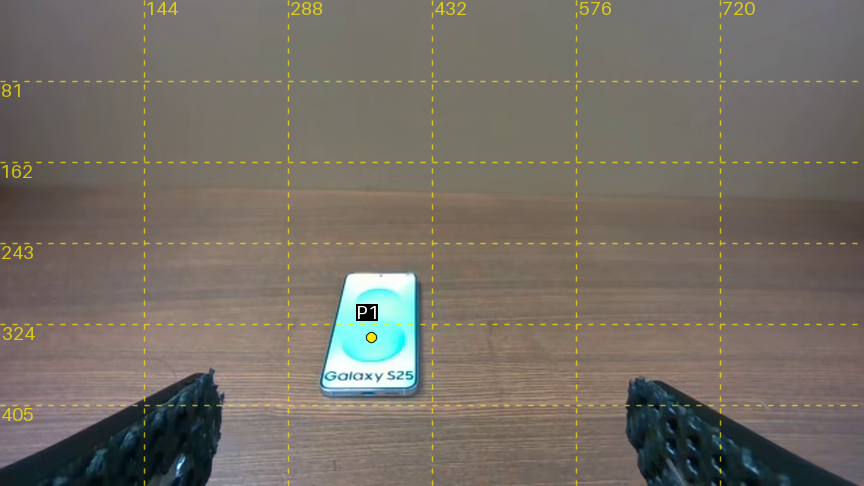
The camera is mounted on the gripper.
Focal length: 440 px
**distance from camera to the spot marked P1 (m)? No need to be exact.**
~0.35 m

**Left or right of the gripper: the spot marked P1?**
left

